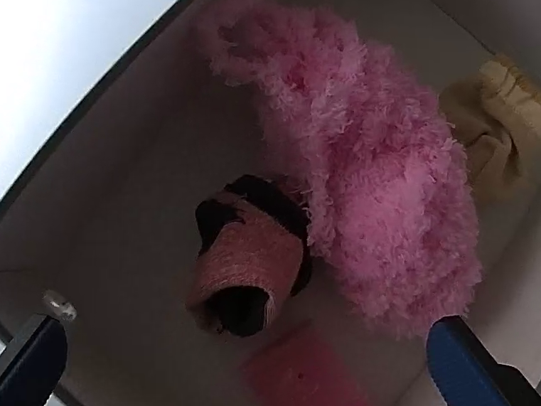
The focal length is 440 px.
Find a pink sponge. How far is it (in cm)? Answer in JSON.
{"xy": [313, 404], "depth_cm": 19.4}
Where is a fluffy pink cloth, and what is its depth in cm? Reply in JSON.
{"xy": [370, 162], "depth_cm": 17.1}
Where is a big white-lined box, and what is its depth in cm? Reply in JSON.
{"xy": [72, 162], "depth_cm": 15.4}
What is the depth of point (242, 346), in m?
0.21
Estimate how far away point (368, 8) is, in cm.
23.6
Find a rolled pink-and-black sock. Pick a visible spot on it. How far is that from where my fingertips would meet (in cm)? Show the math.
Where the fingertips would meet: pixel (244, 305), depth: about 13.1 cm
Rolled pink-and-black sock: pixel (249, 269), depth: about 17.0 cm
Ahead = object depth - fingertip depth = 17.0 - 13.1 = 3.9 cm
Right of the fingertips: about 0.2 cm
Down from the fingertips: about -0.4 cm
Distance = sqrt(ahead^2 + right^2 + down^2) = sqrt(3.9^2 + 0.2^2 + (-0.4)^2) = 3.9 cm
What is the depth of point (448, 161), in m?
0.17
